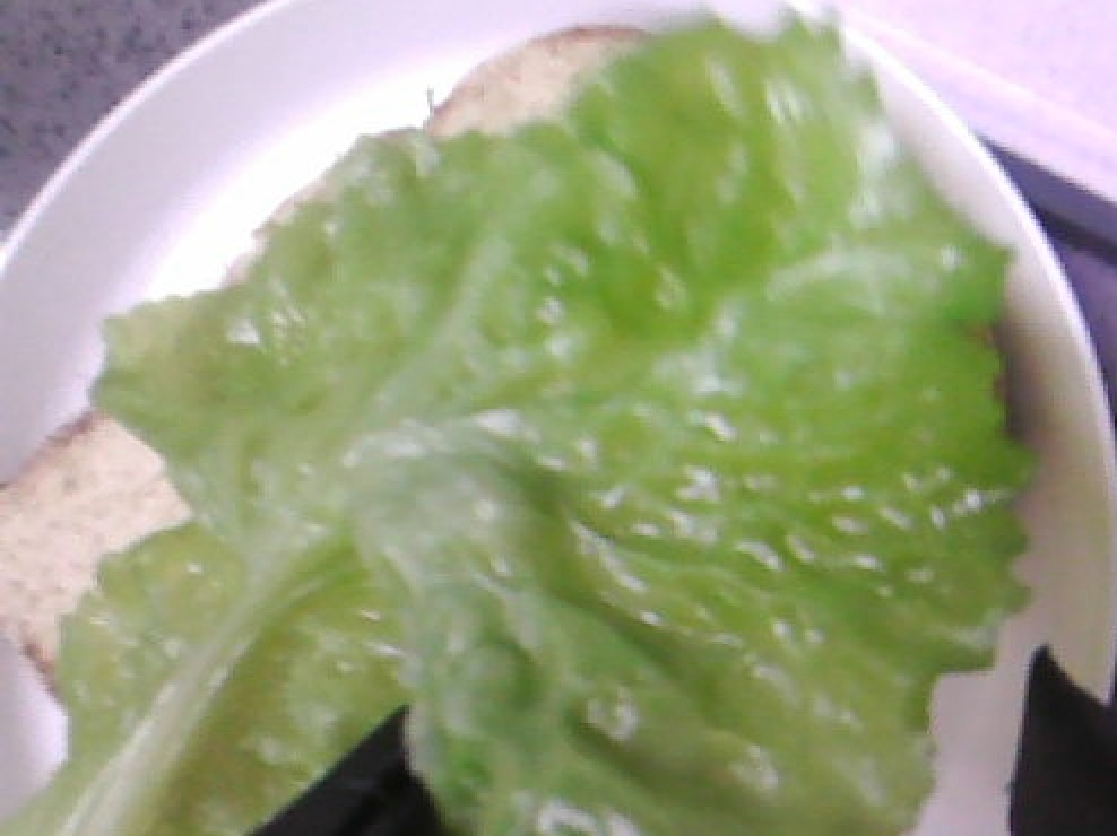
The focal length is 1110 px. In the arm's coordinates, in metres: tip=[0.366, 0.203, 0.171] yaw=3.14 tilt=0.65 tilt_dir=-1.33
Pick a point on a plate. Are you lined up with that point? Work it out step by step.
Plate: at (163, 195)
Where the gripper would land if lowered straight down: (745, 778)
Gap right in the picture ≈ -0.101 m
Gap up in the picture ≈ 0.097 m
Picture right, in the arm's axes = (cos(yaw), sin(yaw)) = (cos(3.14), sin(3.14)) = (-1.000, 0.002)
Picture up, in the arm's axes = (-sin(yaw), cos(yaw)) = (-0.002, -1.000)
Move = gap right × picture right + gap up × picture up = -0.101 × (-1.000, 0.002) + 0.097 × (-0.002, -1.000) = (0.101, -0.097) m
New position = tip + move = (0.366, 0.203) + (0.101, -0.097) = (0.467, 0.106) m
Distance to move = √(0.101² + (-0.097)²) = 0.140 m
Lined up (within 0.02 m)? 0.140 ≥ 0.02, so no
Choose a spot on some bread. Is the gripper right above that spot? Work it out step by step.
Bread: at (93, 493)
Where the gripper would land if lowered straight down: (745, 778)
Gap right in the picture ≈ -0.103 m
Gap up in the picture ≈ 0.044 m
Picture right, in the arm's axes = (cos(yaw), sin(yaw)) = (cos(3.14), sin(3.14)) = (-1.000, 0.002)
Picture up, in the arm's axes = (-sin(yaw), cos(yaw)) = (-0.002, -1.000)
Move = gap right × picture right + gap up × picture up = -0.103 × (-1.000, 0.002) + 0.044 × (-0.002, -1.000) = (0.103, -0.044) m
New position = tip + move = (0.366, 0.203) + (0.103, -0.044) = (0.469, 0.159) m
Distance to move = √(0.103² + (-0.044)²) = 0.112 m
Lined up (within 0.02 m)? 0.112 ≥ 0.02, so no
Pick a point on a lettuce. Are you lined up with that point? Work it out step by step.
Lettuce: at (584, 441)
Where the gripper would land if lowered straight down: (745, 778)
Gap right in the picture ≈ -0.013 m
Gap up in the picture ≈ 0.034 m
Picture right, in the arm's axes = (cos(yaw), sin(yaw)) = (cos(3.14), sin(3.14)) = (-1.000, 0.002)
Picture up, in the arm's axes = (-sin(yaw), cos(yaw)) = (-0.002, -1.000)
Move = gap right × picture right + gap up × picture up = -0.013 × (-1.000, 0.002) + 0.034 × (-0.002, -1.000) = (0.013, -0.034) m
New position = tip + move = (0.366, 0.203) + (0.013, -0.034) = (0.379, 0.169) m
Distance to move = √(0.013² + (-0.034)²) = 0.036 m
Lined up (within 0.02 m)? 0.036 ≥ 0.02, so no
